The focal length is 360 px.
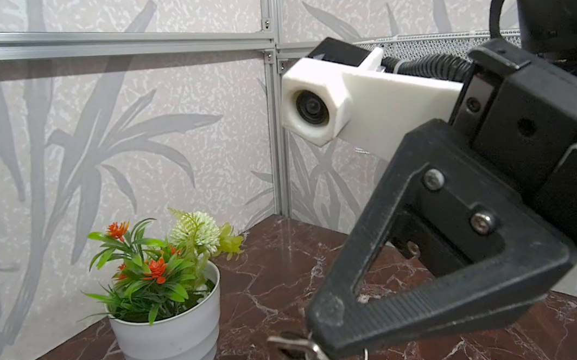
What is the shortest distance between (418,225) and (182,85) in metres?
0.623

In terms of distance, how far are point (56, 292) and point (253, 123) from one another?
0.475 m

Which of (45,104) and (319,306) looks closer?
(319,306)

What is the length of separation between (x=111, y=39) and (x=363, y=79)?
1.607 ft

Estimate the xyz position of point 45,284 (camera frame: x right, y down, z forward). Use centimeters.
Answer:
(-35.0, 14.2, 54.9)

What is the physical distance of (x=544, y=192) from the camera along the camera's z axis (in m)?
0.110

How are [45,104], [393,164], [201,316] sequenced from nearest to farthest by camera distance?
[393,164] < [201,316] < [45,104]

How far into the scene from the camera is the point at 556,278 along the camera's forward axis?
0.106 m

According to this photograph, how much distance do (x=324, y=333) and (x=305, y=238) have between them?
26.68 inches

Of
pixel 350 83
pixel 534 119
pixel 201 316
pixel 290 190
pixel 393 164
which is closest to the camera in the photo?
pixel 534 119

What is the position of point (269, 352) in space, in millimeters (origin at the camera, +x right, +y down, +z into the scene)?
(-24, 218, 500)

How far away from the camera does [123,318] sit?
41.4 cm

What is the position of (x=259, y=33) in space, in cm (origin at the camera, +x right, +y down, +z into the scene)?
(-5.9, -29.0, 77.3)

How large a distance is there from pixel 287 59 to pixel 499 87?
0.727m

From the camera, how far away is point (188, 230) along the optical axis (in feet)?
1.525

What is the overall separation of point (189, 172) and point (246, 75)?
0.236 m

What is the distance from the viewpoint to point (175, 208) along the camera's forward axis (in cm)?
71.0

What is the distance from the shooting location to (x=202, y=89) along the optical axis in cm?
71.9

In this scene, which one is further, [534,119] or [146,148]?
[146,148]

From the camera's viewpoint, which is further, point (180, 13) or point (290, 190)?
point (290, 190)

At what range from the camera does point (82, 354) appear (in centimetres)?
52.2

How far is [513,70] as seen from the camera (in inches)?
4.63

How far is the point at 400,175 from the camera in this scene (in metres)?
0.130
